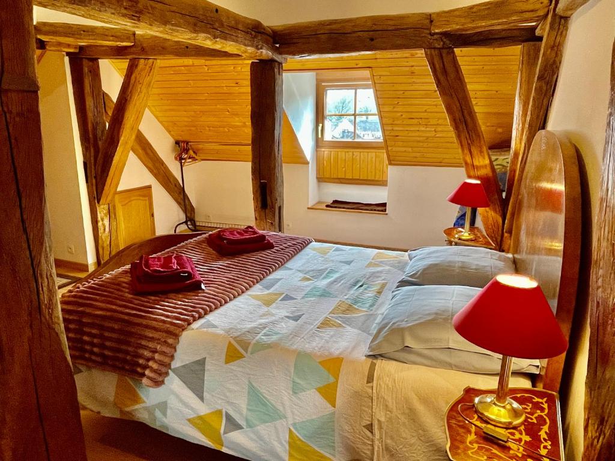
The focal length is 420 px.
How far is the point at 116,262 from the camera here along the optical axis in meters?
2.74

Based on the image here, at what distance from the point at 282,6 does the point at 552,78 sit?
188 centimetres

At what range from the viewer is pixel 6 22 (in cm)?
112

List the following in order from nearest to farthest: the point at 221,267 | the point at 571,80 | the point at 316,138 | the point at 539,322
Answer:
1. the point at 539,322
2. the point at 571,80
3. the point at 221,267
4. the point at 316,138

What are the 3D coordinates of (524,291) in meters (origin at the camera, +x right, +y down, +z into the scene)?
(0.59, 0.17, 1.14)

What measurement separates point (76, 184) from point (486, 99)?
3.95 m

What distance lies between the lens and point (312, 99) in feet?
17.0

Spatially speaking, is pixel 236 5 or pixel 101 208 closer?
pixel 236 5

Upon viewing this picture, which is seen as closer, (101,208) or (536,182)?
(536,182)

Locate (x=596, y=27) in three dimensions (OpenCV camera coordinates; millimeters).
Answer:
(1060, -743, 1539)

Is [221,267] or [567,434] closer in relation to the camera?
[567,434]

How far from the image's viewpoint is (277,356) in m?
1.66

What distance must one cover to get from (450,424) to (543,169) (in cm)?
118

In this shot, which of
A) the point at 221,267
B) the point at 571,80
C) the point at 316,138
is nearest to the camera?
the point at 571,80

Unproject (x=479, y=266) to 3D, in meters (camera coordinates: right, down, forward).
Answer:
(0.86, 0.18, 2.10)

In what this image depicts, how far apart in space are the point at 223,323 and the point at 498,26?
2.39 meters

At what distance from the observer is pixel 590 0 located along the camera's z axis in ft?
5.57

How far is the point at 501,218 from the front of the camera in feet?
9.96

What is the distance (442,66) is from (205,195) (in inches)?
154

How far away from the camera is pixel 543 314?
1.11 meters

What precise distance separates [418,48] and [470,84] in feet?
3.40

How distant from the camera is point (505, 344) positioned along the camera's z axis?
3.62ft

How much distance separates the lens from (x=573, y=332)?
1321mm
